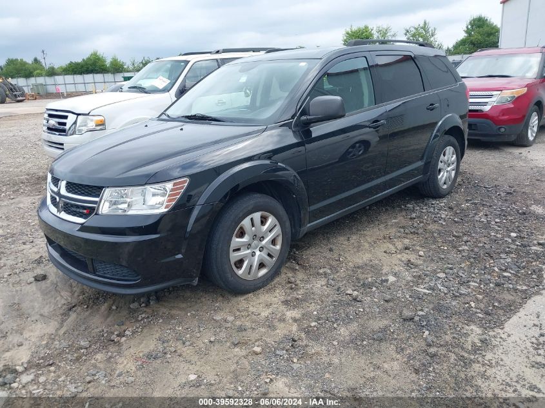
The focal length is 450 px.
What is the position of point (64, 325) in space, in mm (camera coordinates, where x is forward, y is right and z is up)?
(3305, -1513, -883)

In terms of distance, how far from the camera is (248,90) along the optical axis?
421 cm

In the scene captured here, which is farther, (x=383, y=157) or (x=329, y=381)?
(x=383, y=157)

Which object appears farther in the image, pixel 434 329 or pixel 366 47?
pixel 366 47

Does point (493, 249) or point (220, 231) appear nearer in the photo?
point (220, 231)

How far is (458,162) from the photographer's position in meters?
5.79

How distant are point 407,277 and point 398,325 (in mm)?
729

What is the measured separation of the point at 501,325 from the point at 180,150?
2.53 metres

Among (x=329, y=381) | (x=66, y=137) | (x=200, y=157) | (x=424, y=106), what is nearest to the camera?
(x=329, y=381)

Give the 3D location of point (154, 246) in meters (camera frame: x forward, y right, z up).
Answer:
(2.94, -0.76, -0.28)

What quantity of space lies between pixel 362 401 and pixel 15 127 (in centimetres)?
1553

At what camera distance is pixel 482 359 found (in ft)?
8.99

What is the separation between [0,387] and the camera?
8.89 ft

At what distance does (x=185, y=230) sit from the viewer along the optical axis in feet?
9.93

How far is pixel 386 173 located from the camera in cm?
464

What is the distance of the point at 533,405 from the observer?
2381mm

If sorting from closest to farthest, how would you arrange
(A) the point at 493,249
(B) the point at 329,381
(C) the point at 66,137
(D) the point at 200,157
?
(B) the point at 329,381 < (D) the point at 200,157 < (A) the point at 493,249 < (C) the point at 66,137

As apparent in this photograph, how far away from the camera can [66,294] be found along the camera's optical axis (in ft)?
12.1

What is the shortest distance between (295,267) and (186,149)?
4.74ft

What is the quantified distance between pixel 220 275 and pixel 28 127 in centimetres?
1379

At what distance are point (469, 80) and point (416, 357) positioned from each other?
781cm

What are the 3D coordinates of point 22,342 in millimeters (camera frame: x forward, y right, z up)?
(3125, -1720, -955)

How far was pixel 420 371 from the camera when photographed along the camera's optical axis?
2.66 meters
